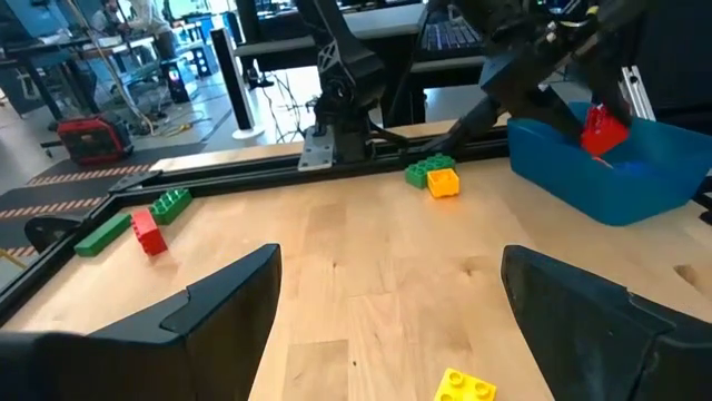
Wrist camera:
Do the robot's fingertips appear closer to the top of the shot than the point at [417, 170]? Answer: No.
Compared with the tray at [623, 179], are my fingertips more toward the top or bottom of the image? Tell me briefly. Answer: The fingertips are closer to the bottom edge than the tray at [623, 179].
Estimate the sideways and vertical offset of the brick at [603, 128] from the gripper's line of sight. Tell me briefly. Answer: Approximately 8.8 inches right and 0.3 inches up.
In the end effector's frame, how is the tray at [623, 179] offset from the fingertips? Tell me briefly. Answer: Shift 9.2 inches right, 1.4 inches down and 8.8 inches forward.
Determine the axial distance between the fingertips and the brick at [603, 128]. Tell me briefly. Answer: It's 9.9 inches.
